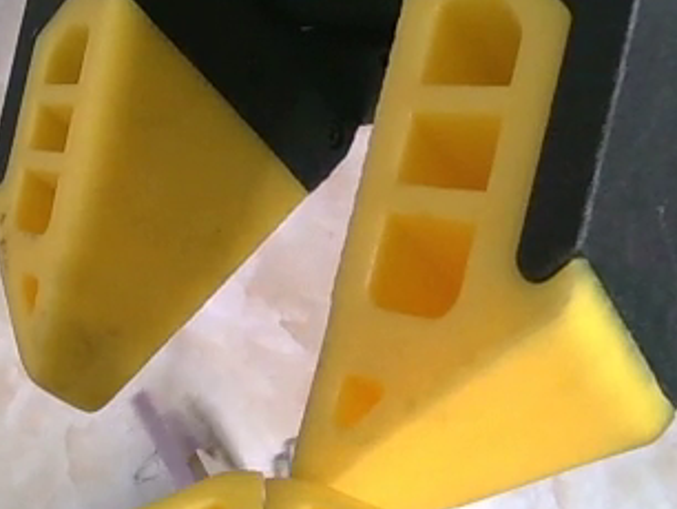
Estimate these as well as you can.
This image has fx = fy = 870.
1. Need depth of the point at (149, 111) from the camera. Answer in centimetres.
13.5 centimetres.
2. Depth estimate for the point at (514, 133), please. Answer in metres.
0.083 metres.
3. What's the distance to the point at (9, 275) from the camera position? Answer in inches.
5.2 inches.
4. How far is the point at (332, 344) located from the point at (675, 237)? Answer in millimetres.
37 millimetres.
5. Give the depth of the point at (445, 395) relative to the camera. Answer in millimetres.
84 millimetres.
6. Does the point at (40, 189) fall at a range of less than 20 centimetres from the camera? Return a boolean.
True
